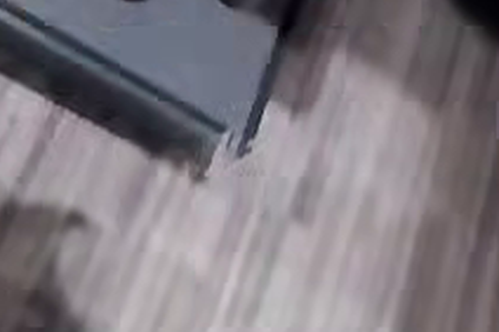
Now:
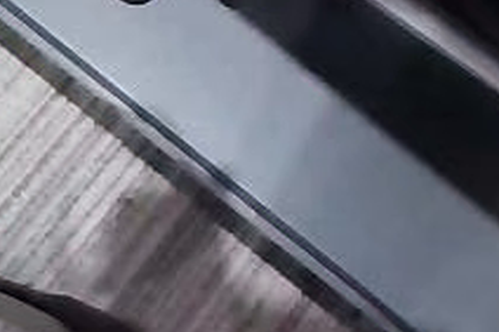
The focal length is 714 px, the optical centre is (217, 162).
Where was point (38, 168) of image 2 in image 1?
out of view
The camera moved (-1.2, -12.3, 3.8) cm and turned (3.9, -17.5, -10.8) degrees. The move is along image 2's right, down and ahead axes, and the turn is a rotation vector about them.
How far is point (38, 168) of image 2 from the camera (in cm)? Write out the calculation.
Match in image 1: out of view, so can't triangulate
Estimated depth ≈ 56.8 cm
